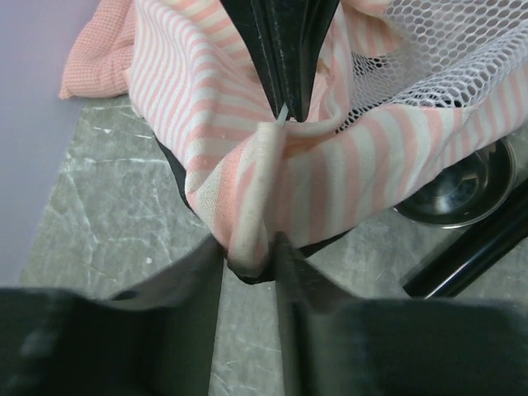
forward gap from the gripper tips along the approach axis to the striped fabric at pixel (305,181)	17 mm
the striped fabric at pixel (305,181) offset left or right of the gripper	25 mm to the right
